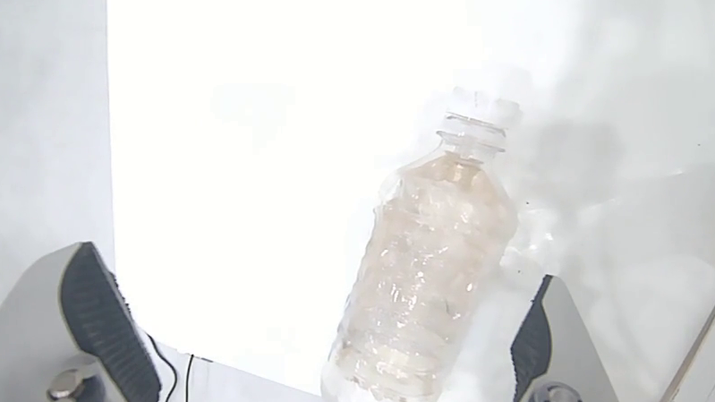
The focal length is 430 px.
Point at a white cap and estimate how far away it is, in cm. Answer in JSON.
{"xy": [475, 106], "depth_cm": 21.8}
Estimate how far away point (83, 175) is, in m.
1.080
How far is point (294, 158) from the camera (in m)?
0.257
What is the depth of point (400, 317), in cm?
26.5
